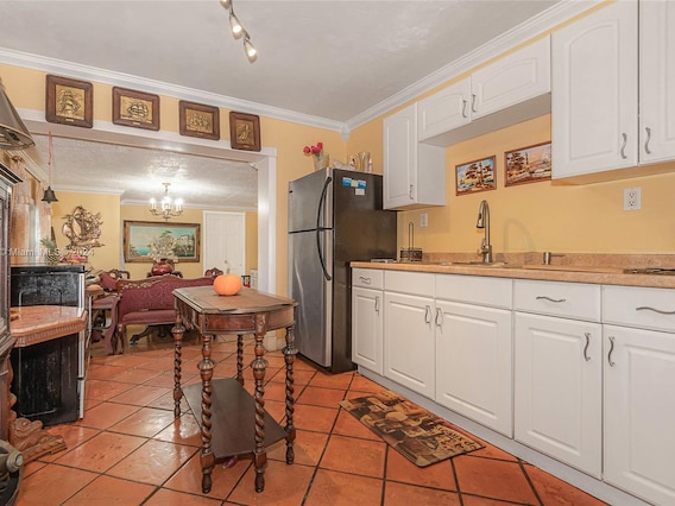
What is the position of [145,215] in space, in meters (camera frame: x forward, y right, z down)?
(8.21, -4.51, -0.88)

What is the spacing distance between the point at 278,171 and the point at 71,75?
185 centimetres

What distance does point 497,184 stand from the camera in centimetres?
260

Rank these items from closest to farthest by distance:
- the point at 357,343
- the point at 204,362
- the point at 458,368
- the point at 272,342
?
the point at 204,362, the point at 458,368, the point at 357,343, the point at 272,342

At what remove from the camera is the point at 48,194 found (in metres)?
4.11

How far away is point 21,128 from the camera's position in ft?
5.93

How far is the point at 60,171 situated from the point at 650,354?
695cm

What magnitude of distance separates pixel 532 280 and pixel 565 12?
66.0 inches

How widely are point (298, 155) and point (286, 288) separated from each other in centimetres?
142

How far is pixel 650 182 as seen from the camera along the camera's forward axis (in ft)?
6.18

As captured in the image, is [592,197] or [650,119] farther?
[592,197]

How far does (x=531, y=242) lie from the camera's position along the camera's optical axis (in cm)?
238

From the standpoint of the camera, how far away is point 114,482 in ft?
5.10

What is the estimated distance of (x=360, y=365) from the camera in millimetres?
2968

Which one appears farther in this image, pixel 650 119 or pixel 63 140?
pixel 63 140

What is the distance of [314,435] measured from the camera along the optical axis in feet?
6.61

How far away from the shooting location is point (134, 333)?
15.6 feet

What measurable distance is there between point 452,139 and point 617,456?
7.10 ft

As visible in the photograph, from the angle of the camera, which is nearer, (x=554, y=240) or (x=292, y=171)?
(x=554, y=240)

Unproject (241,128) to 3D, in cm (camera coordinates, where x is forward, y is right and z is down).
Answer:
(342, -93, -120)

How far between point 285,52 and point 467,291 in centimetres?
208

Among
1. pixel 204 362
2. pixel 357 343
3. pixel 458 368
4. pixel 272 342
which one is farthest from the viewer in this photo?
pixel 272 342

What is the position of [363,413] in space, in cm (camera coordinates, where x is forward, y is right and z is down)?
(229, 16, 102)
